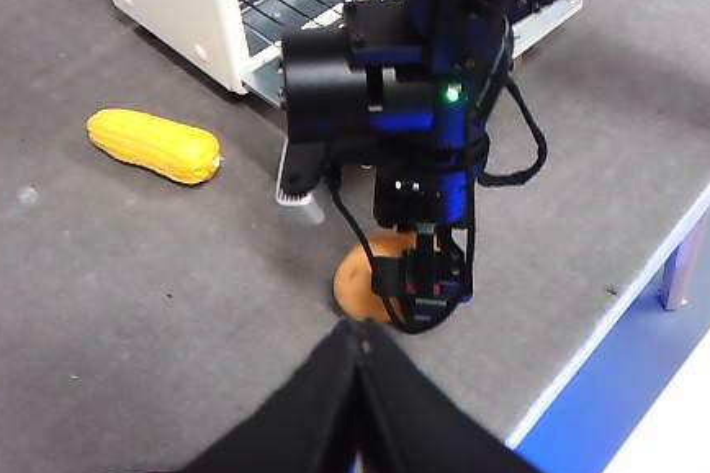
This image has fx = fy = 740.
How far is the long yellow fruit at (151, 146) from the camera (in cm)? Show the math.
True size ≈ 4.3 cm
Endpoints: (146, 167), (160, 119)
Size in pixels = √((160 - 146)² + (167 - 119)²) = 50 px
Distance = focal length × true size / size in pixels = 740 × 4.3 / 50 = 63.6 cm
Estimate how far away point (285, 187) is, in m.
0.489
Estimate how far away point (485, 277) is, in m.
0.555
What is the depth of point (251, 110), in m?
0.686
